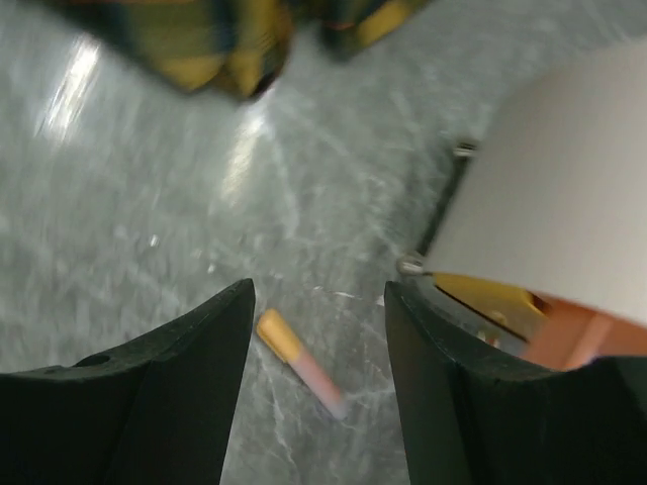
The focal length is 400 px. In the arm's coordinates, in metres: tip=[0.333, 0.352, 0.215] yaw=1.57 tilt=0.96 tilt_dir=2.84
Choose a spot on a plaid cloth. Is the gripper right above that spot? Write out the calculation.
Plaid cloth: pixel (229, 44)
Spot straight below the gripper: (237, 267)
Offset right in the image ≈ -0.015 m
Offset up in the image ≈ 0.159 m
Image right, in the arm's axes = (cos(yaw), sin(yaw)) = (cos(1.57), sin(1.57)) = (0.001, 1.000)
Image up, in the arm's axes = (-sin(yaw), cos(yaw)) = (-1.000, 0.001)
Move = offset right * image right + offset up * image up = -0.015 * (0.001, 1.000) + 0.159 * (-1.000, 0.001) = (-0.159, -0.015) m
Goal = tip + move = (0.333, 0.352) + (-0.159, -0.015) = (0.174, 0.337) m
Length of the move = sqrt((-0.159)^2 + (-0.015)^2) = 0.160 m
Lined up (within 0.02 m)? 0.160 >= 0.02, so no
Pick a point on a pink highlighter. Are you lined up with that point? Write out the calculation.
Pink highlighter: pixel (273, 328)
Spot straight below the gripper: (237, 267)
Offset right in the image ≈ 0.027 m
Offset up in the image ≈ -0.050 m
Image right, in the arm's axes = (cos(yaw), sin(yaw)) = (cos(1.57), sin(1.57)) = (0.001, 1.000)
Image up, in the arm's axes = (-sin(yaw), cos(yaw)) = (-1.000, 0.001)
Move = offset right * image right + offset up * image up = 0.027 * (0.001, 1.000) + (-0.050) * (-1.000, 0.001) = (0.050, 0.027) m
Goal = tip + move = (0.333, 0.352) + (0.050, 0.027) = (0.383, 0.379) m
Length of the move = sqrt(0.050^2 + 0.027^2) = 0.057 m
Lined up (within 0.02 m)? 0.057 >= 0.02, so no
